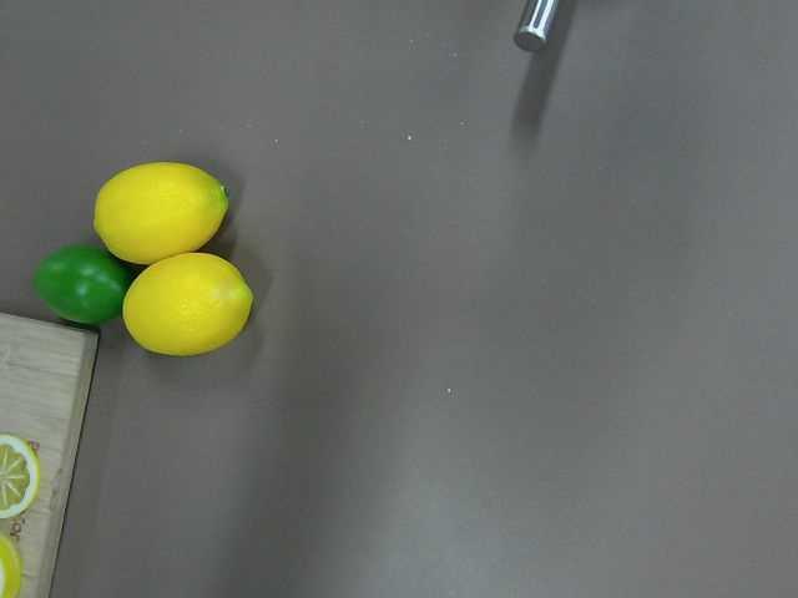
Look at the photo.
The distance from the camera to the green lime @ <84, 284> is 38.6 cm.
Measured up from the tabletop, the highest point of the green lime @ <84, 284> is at 4.7 cm.
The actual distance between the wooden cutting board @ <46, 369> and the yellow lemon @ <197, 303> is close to 15.1 cm.
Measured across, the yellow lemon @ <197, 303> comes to 8.0 cm.
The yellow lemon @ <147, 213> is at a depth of 36.9 cm.
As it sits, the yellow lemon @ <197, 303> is 6.1 cm tall.
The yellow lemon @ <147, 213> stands 5.9 cm high.
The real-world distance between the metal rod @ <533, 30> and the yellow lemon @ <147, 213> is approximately 26.1 cm.
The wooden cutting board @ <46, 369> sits 41.7 cm from the camera.
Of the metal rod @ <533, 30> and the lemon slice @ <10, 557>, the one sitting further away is the lemon slice.
